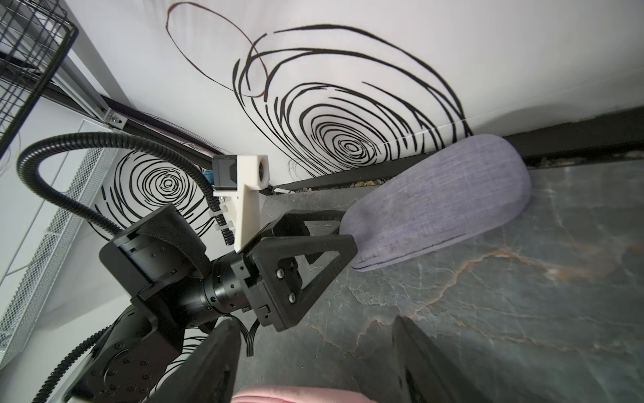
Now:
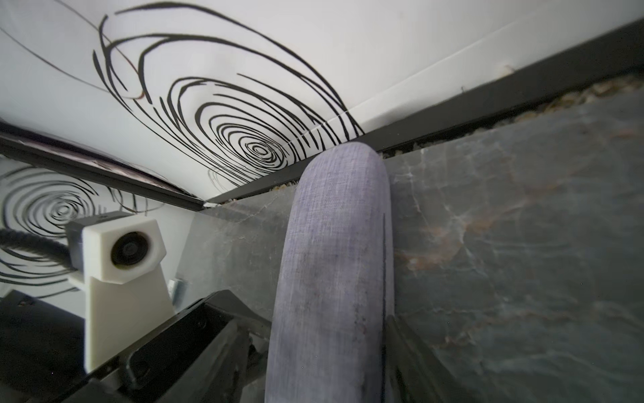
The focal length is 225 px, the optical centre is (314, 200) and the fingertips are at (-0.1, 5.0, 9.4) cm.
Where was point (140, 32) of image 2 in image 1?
[288, 46]
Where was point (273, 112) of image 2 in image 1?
[382, 116]
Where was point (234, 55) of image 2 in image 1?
[368, 67]
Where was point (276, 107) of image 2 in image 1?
[388, 111]
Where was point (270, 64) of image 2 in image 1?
[400, 76]
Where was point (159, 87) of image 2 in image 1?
[281, 89]
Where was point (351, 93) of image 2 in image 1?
[477, 104]
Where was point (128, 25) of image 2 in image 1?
[280, 41]
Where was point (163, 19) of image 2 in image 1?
[314, 37]
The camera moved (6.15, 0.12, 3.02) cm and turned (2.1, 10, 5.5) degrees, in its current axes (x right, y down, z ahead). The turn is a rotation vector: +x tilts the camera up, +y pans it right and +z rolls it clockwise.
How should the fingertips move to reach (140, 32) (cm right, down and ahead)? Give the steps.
Match in image 1: (288, 46)
Lens distortion: small
Without the rotation = (288, 46) rotated by (-2.1, -10, -5.5) degrees = (233, 57)
Shift in x = 233 - 140 = 93 px
Pixels from centre = 233 - 314 = -81 px
Depth = (focal length · move right - pixels from centre · move ahead) / shift = (225 · 6.15 - (-81) · 3.02) / 93 = (1383.75 - (-244.62)) / 93 = 1628.37 / 93 = 17.5 cm
Right of the camera ≈ -13.6 cm
Down from the camera ≈ -12.3 cm
Offset = (right, down, depth) - fingertips = (-13.6, -12.3, 17.5) - (-0.1, 5.0, 9.4) = (-13.5, -17.3, 8.1) cm
Between the fingers? no
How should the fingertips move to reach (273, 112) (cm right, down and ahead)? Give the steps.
Match in image 1: (382, 116)
Lens distortion: small
Without the rotation = (382, 116) rotated by (-2.1, -10, -5.5) degrees = (333, 124)
Shift in x = 333 - 273 = 60 px
Pixels from centre = 333 - 314 = 19 px
Depth = (focal length · move right - pixels from centre · move ahead) / shift = (225 · 6.15 - 19 · 3.02) / 60 = (1383.75 - 57.38) / 60 = 1326.37 / 60 = 22.1 cm
Right of the camera ≈ -4.0 cm
Down from the camera ≈ -8.0 cm
Offset = (right, down, depth) - fingertips = (-4.0, -8.0, 22.1) - (-0.1, 5.0, 9.4) = (-3.9, -13.0, 12.7) cm
Between the fingers? no
